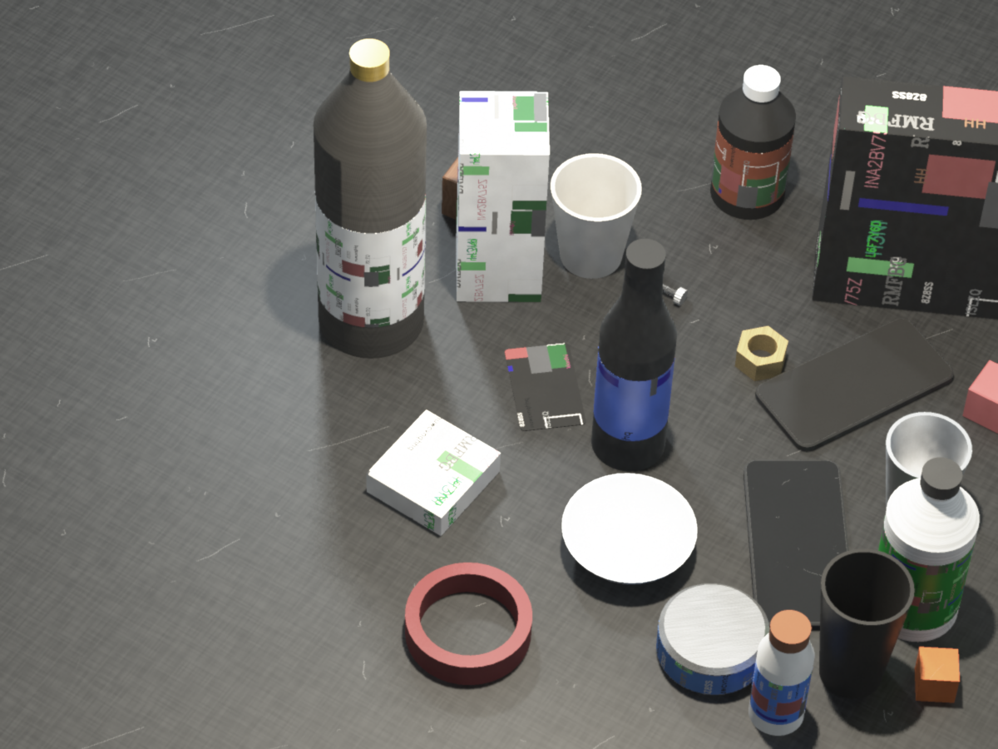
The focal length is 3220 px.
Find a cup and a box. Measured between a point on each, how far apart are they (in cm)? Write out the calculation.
Cup: at (594, 212), depth ≈ 272.4 cm
Box: at (501, 195), depth ≈ 258.8 cm
Difference across the image ≈ 7.9 cm
Depth difference = 272.4 - 258.8 = 13.6 cm
Total distance = √(difference across the image² + depth difference²) = √(7.9² + 13.6²) = 15.7 cm
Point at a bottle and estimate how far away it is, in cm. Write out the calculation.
Pixel: (753, 147)
Edge pixels: (716, 137), (791, 147)
Size in pixels = √((791 - 716)² + (147 - 137)²) = 76 px
Physical size ≈ 6.4 cm
Distance from the camera = focal length · physical size / size in pixels = 3220 · 6.4 / 76 = 271.2 cm
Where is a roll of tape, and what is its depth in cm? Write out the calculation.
Pixel: (472, 582)
Edge pixels: (405, 623), (531, 623)
Size in pixels = 531 - 405 = 126 px
Physical size ≈ 9.7 cm
Distance from the camera = focal length · physical size / size in pixels = 3220 · 9.7 / 126 = 247.9 cm
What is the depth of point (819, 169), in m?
2.797
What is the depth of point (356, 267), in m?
2.562
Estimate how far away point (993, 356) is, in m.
2.668
